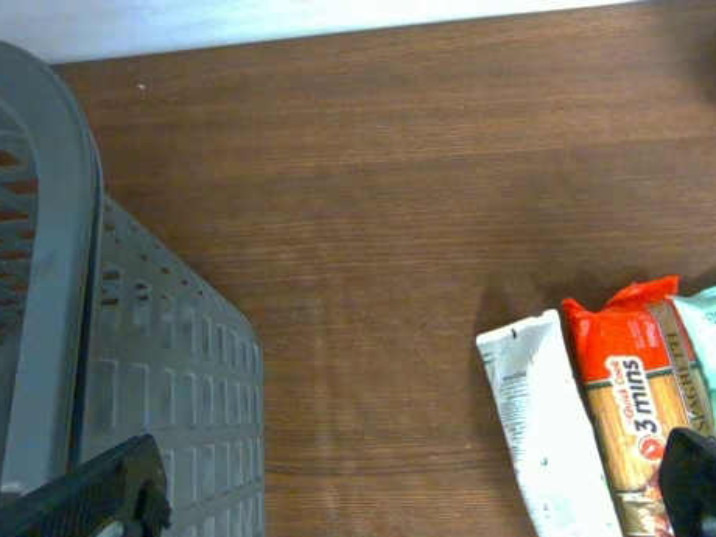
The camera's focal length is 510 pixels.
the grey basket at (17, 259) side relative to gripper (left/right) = left
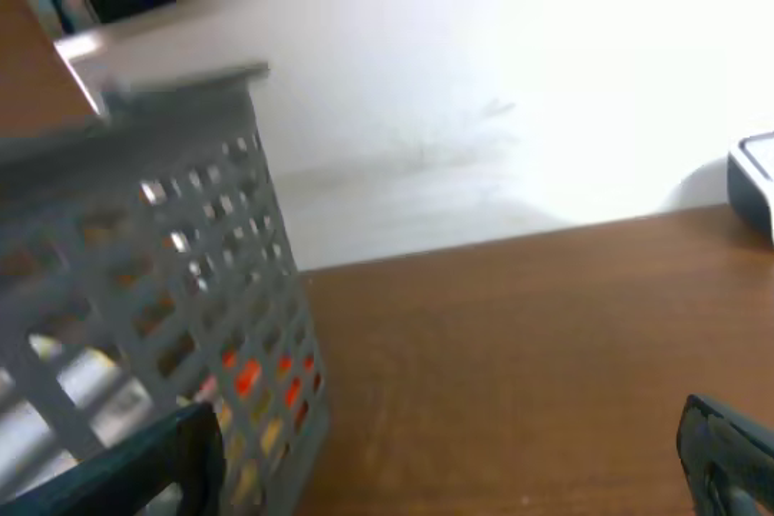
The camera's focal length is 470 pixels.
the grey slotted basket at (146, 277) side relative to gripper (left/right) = left
